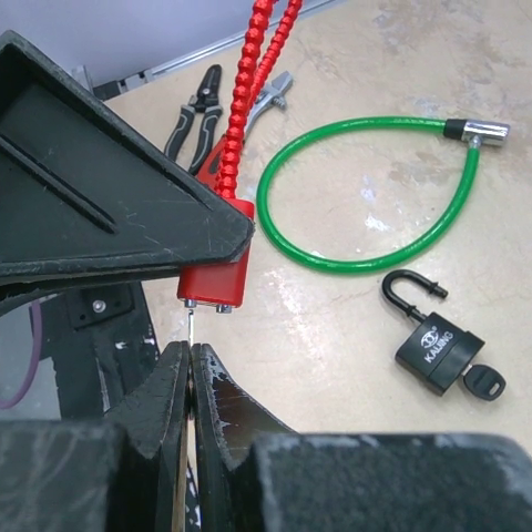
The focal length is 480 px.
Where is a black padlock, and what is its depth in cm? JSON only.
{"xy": [436, 354], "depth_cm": 39.4}
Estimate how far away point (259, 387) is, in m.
0.444
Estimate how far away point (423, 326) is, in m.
0.407
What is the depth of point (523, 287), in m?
0.425
